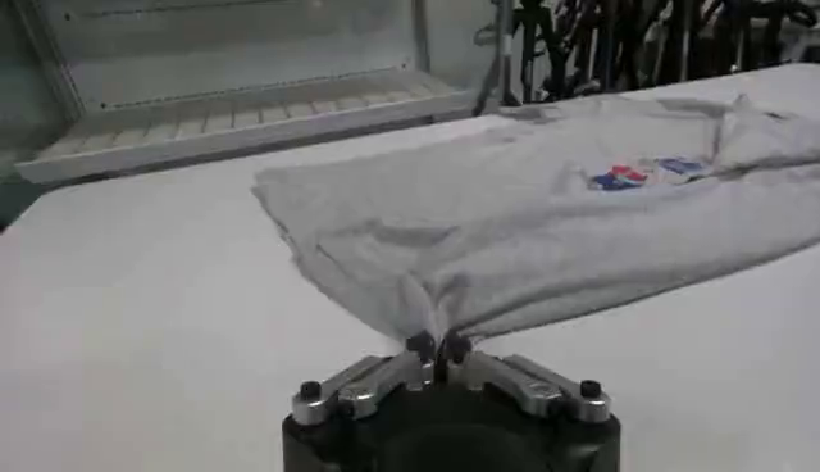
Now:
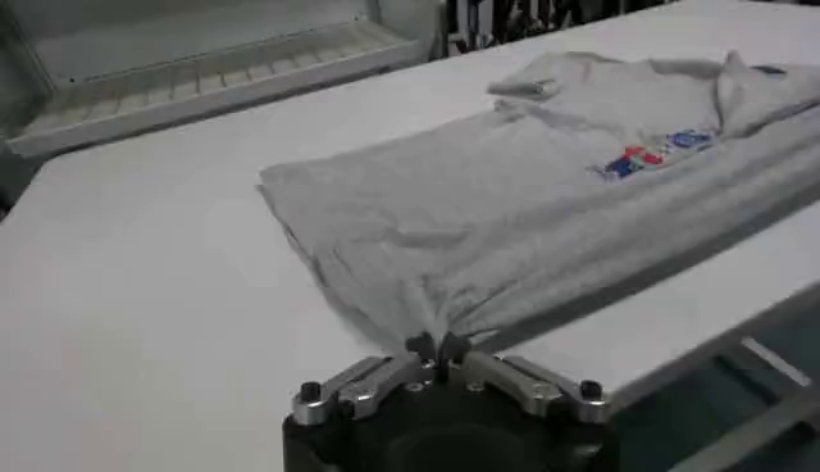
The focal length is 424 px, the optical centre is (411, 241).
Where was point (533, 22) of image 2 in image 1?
[588, 81]
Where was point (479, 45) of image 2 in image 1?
[533, 100]
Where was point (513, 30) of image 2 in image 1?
[570, 88]
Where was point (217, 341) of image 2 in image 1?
out of view
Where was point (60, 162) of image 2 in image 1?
[59, 195]
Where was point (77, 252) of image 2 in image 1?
[37, 332]
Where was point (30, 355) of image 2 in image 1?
out of view
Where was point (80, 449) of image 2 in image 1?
out of view
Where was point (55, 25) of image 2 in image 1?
[96, 50]
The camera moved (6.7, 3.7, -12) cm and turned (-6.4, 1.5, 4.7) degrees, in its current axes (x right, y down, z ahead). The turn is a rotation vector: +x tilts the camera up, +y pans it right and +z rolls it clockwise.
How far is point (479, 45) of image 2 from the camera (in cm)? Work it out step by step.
Match in image 1: (533, 100)
Lens distortion: small
Corrected for the turn = (533, 100) rotated by (6.4, -1.5, -4.7) degrees = (512, 37)
Disparity in x = 512 - 479 = 33 px
Pixels from centre = 512 - 411 = 101 px
Depth = (focal length * move right - pixels from centre * move ahead) / disparity = (424 * 6.7 - 101 * (-12)) / 33 = (2840.8 - (-1212)) / 33 = 4052.8 / 33 = 122.8 cm
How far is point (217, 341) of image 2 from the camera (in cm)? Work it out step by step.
Match in image 1: out of view, so can't triangulate
Estimated depth ~ 28.0 cm
